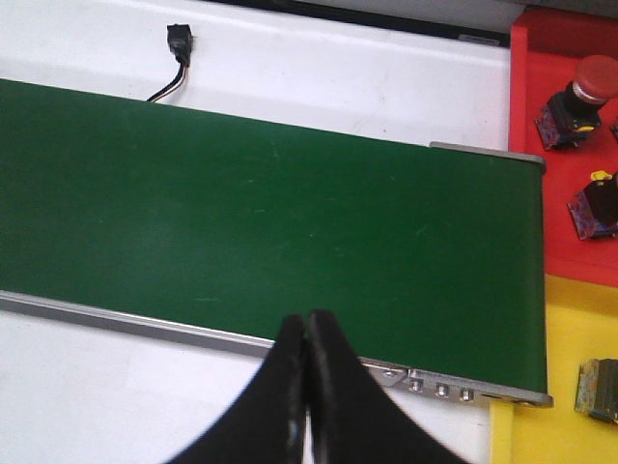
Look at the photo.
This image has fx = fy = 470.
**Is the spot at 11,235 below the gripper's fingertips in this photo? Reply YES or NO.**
NO.

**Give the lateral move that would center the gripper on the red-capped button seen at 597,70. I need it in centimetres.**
20.2cm to the right, more or less.

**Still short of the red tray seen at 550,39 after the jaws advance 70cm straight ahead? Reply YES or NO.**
NO

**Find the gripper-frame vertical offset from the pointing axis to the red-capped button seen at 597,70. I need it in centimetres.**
Go 5.2cm up.

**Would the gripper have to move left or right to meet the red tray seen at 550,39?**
For the red tray seen at 550,39, it's right.

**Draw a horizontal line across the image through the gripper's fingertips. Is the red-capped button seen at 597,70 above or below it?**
In the image, the red-capped button seen at 597,70 is above the gripper's fingertips.

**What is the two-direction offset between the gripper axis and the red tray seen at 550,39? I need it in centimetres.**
Move 21.5cm to the right and 7.3cm up.

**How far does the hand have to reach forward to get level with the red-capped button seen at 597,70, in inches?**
About 10.3in, forward only.

